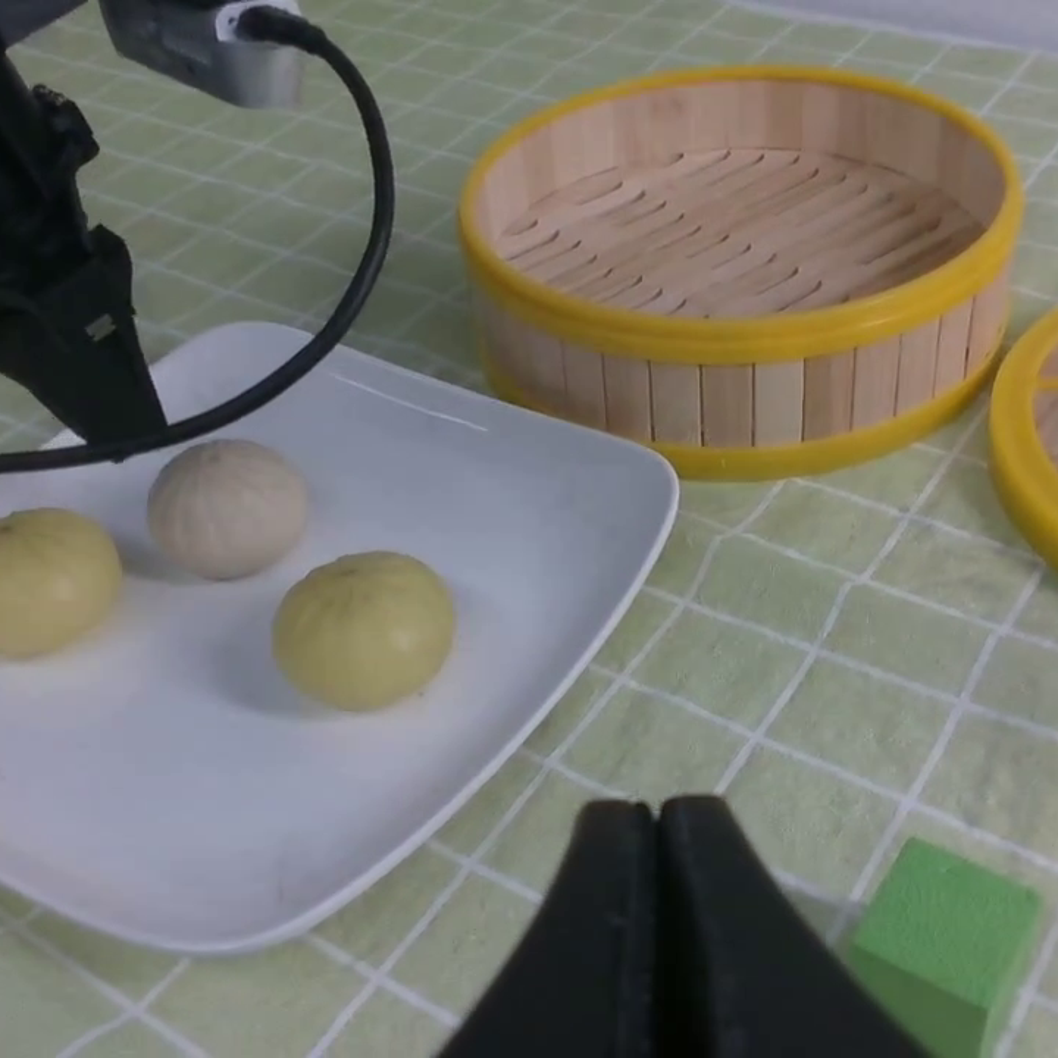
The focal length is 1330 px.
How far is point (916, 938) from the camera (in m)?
0.314
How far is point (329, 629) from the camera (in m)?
0.391
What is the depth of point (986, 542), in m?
0.466
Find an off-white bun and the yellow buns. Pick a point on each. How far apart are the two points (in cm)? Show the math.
Off-white bun: at (227, 507), depth ~ 44.0 cm
Yellow buns: at (31, 579), depth ~ 41.9 cm
Offset across the image ~ 6.0 cm
Depth offset = 44.0 - 41.9 = 2.1 cm
Distance = sqrt(offset across the image**2 + depth offset**2) = sqrt(6.0**2 + 2.1**2) = 6.4 cm
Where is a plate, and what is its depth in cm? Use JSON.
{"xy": [451, 485], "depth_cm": 50.2}
